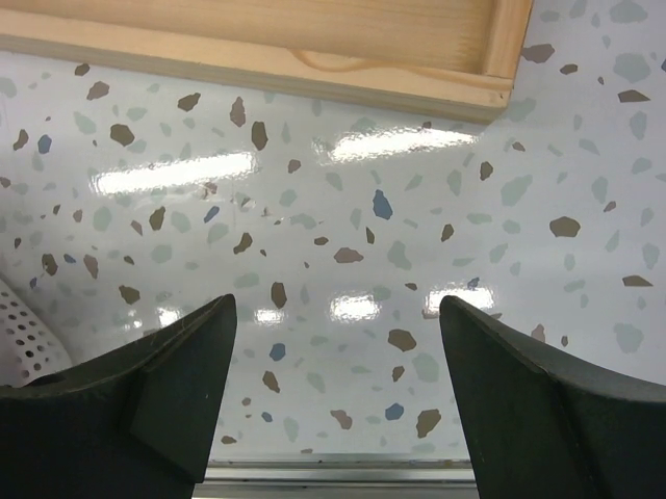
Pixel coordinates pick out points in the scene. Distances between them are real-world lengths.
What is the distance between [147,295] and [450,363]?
277 millimetres

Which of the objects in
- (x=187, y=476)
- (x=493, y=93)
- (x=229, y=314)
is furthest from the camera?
(x=493, y=93)

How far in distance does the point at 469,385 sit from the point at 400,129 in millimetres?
208

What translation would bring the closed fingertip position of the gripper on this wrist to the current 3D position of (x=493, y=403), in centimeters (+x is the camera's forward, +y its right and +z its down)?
(-5.3, 3.8, 1.7)

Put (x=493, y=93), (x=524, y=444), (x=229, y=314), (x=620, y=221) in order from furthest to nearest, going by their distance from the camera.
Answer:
(x=620, y=221) → (x=493, y=93) → (x=229, y=314) → (x=524, y=444)

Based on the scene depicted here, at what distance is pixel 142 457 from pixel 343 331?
23.4cm

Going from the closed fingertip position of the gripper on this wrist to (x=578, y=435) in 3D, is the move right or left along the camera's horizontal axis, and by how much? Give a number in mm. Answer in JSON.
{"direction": "right", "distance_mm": 38}

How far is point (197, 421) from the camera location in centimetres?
10.8

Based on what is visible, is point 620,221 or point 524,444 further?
point 620,221

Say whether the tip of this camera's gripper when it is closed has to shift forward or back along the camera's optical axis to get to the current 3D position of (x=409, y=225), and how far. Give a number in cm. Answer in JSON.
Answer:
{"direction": "forward", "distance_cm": 14.1}

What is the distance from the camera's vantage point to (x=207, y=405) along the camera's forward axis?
0.12 meters

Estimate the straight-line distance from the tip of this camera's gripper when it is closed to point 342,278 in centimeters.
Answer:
15.4

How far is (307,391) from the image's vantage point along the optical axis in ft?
1.05

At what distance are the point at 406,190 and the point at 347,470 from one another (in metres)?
0.24

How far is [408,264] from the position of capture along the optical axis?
29.4 cm

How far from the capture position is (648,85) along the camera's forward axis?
0.25 meters

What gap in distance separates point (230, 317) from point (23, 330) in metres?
0.28

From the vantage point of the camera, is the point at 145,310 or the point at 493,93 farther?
the point at 145,310

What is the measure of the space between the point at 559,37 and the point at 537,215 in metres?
0.11

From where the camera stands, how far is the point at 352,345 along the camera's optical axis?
1.014 ft

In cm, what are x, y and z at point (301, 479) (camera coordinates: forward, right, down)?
(35.4, -3.5, 19.5)

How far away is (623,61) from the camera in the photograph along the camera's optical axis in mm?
254

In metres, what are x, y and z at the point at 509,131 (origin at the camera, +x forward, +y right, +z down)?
(0.271, 0.112, -0.083)

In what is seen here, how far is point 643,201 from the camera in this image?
0.26 metres

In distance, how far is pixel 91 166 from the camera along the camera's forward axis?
325 mm

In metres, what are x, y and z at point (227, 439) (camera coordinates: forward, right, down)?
(0.338, -0.095, 0.153)

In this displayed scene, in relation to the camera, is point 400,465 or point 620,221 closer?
point 620,221
